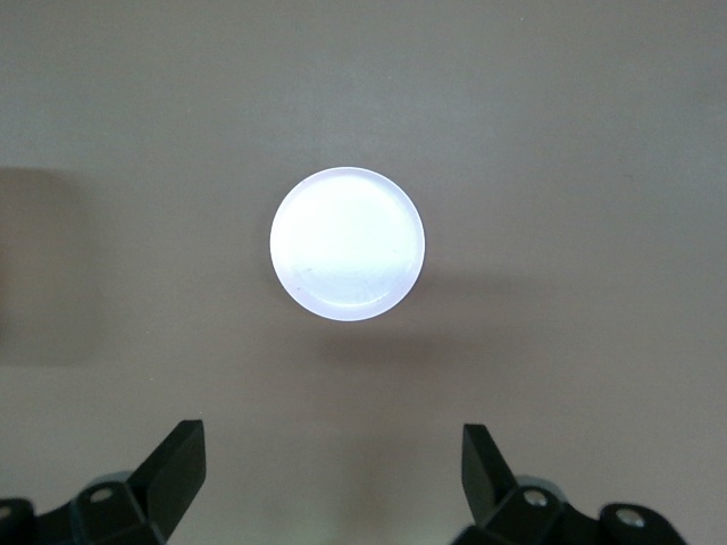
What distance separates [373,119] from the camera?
1.692ft

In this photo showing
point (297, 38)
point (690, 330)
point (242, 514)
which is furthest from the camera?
point (242, 514)

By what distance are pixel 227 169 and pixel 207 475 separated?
417 millimetres

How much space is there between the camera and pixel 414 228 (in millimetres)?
523

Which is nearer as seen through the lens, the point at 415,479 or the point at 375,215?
the point at 375,215

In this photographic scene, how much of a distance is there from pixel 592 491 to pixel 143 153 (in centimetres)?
72.9

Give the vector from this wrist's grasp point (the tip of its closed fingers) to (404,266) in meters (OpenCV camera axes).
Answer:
(0.058, -0.070, 0.373)

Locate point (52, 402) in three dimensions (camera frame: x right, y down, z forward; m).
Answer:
(-0.429, 0.176, 0.596)

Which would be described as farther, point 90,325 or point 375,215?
point 90,325

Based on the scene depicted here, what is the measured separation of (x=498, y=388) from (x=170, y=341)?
1.415ft

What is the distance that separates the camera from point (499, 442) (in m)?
0.58

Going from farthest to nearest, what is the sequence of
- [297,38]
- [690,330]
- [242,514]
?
[242,514], [690,330], [297,38]

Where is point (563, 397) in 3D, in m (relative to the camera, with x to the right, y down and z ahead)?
(0.257, 0.161, 0.568)

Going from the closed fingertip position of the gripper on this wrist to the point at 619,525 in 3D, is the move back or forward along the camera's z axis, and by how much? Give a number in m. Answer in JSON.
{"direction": "back", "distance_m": 0.070}

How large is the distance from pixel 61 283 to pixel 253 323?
25.5 cm

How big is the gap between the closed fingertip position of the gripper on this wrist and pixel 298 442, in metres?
0.47

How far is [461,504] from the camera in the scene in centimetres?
59.9

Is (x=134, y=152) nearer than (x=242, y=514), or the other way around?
(x=134, y=152)

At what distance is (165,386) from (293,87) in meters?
0.42

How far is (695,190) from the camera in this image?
1.697 ft

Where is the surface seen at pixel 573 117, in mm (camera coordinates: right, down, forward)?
(240, -183, 508)

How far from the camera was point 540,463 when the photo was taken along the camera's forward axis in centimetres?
58.5

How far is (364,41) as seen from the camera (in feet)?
1.64

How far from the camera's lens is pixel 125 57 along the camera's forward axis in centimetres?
51.2

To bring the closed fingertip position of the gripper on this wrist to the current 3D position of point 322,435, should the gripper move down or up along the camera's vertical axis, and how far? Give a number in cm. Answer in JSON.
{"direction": "down", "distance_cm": 15.7}

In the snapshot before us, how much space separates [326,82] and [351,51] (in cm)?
4.4

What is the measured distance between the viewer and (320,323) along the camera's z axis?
0.56 metres
